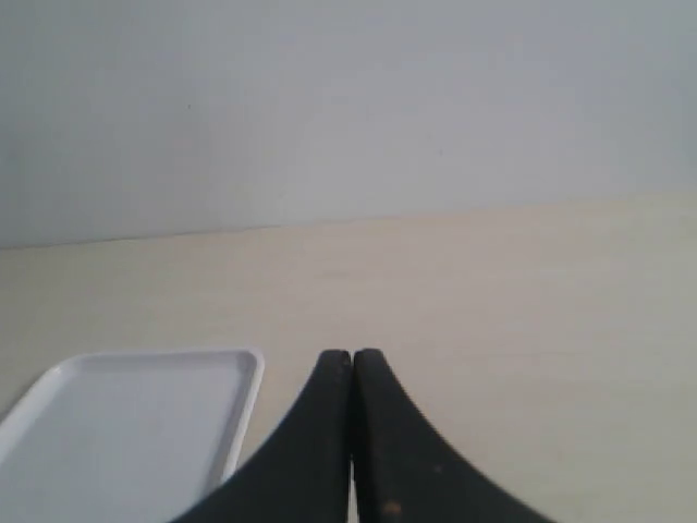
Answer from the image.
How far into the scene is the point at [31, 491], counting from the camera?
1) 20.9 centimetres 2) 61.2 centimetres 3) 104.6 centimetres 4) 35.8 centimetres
4)
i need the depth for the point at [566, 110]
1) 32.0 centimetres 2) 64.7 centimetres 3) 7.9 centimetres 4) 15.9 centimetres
2)
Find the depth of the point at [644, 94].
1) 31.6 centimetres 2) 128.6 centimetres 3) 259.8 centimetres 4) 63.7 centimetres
4)
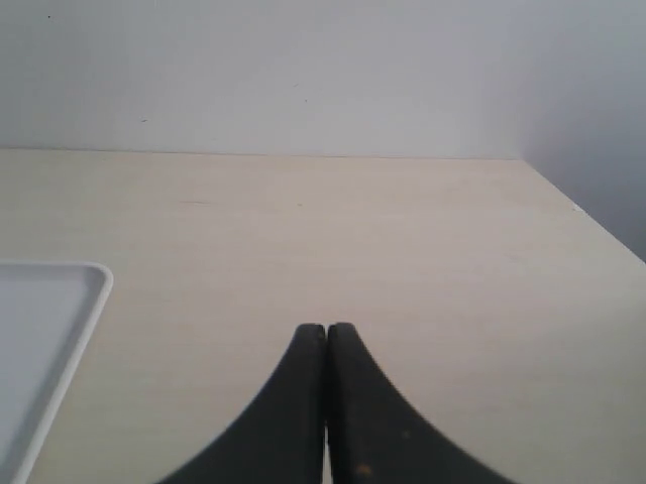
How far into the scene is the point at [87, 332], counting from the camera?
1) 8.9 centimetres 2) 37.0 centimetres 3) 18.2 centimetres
2)
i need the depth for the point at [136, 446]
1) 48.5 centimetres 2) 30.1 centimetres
2)
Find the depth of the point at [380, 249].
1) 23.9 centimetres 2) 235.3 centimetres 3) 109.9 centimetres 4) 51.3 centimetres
4)
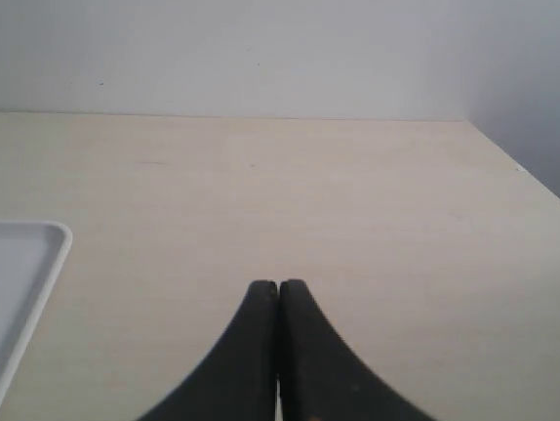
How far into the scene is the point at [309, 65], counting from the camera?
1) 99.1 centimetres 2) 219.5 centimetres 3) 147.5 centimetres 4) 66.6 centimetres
4)
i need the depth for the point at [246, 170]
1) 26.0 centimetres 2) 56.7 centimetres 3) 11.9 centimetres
2)
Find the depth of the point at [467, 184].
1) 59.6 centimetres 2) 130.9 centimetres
1)
